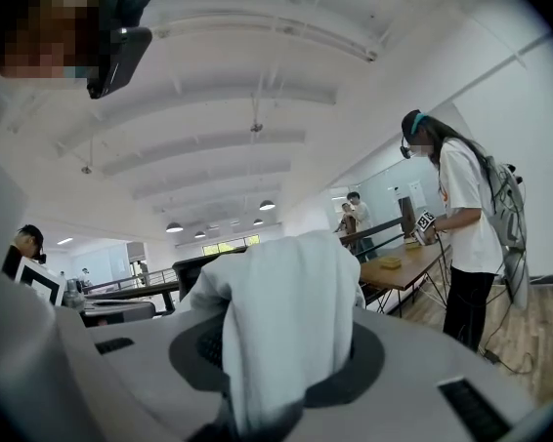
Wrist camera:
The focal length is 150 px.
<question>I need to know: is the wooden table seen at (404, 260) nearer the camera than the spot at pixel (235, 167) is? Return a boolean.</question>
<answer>True</answer>
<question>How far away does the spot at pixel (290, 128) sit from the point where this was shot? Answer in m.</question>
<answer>3.363 m.</answer>
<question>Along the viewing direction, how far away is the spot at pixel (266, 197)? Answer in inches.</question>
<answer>263.6 in.</answer>
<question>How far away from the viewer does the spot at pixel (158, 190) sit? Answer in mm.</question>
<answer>4118 mm.</answer>
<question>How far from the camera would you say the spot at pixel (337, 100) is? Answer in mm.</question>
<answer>2396 mm.</answer>
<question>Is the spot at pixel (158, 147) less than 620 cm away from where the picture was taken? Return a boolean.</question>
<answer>True</answer>
